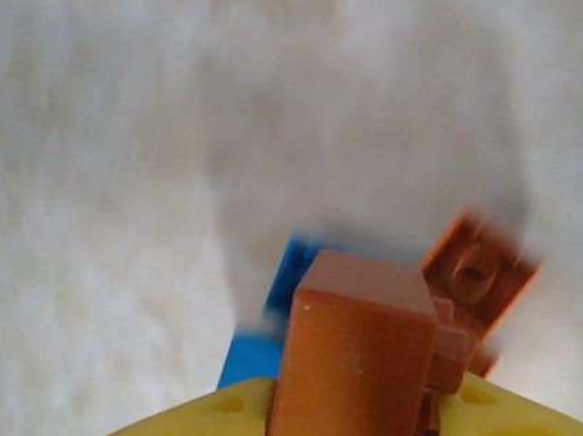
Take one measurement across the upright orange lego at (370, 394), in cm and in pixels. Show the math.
True size ~ 1.8 cm
Edge pixels: (280, 375), (421, 406)
Size in the image = sqrt((421 - 280)**2 + (406 - 375)**2) = 144 px
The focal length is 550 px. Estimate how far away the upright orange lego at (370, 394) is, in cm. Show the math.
Distance from the camera = focal length * true size / size in the image = 550 * 1.8 / 144 = 6.9 cm
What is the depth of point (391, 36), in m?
0.230
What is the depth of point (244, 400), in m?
0.080
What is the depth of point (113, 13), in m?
0.291
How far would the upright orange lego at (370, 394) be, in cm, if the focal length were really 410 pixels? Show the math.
Distance from the camera = focal length * true size / size in the image = 410 * 1.8 / 144 = 5.1 cm
